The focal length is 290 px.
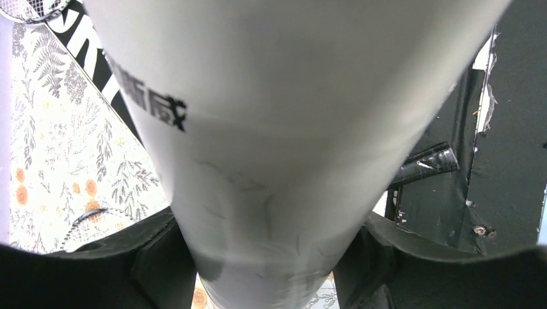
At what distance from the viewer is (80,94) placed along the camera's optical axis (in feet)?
1.588

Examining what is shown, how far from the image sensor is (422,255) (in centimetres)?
6.4

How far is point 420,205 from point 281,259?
0.268 metres

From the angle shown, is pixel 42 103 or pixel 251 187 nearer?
pixel 251 187

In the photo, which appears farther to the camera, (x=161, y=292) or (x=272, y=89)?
(x=161, y=292)

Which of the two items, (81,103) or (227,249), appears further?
(81,103)

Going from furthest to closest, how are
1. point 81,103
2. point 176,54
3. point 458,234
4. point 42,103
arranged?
1. point 42,103
2. point 81,103
3. point 458,234
4. point 176,54

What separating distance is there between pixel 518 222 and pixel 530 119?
0.097 meters

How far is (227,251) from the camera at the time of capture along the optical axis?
7.8 cm

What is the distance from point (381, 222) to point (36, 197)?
26.13 inches

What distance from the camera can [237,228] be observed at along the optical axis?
0.069m

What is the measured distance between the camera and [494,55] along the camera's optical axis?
267 mm

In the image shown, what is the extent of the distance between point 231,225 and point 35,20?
64.5cm

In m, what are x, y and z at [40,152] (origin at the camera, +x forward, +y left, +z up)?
(0.530, 0.439, 0.003)

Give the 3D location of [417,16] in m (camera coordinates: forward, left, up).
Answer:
(0.039, -0.020, 0.019)

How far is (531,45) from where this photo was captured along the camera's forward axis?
25.6cm

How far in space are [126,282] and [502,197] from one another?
1.061 ft

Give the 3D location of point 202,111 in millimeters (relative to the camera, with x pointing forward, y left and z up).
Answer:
(48, 12, 7)

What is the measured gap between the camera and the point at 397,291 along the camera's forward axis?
68mm

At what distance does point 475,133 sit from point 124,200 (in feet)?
1.578

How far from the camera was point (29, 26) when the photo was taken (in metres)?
0.528

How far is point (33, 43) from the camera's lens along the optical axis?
525mm

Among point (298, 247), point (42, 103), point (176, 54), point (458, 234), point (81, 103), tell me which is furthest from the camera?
point (42, 103)
